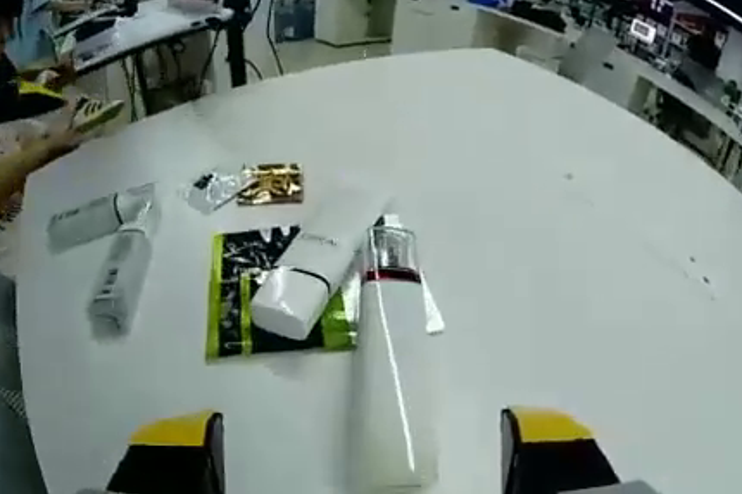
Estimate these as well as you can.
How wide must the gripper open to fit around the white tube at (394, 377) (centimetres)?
Approx. 4 cm.
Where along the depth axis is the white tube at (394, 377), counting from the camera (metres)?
Approx. 0.17 m.
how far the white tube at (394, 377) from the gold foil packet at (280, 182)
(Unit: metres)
Approx. 0.24 m.
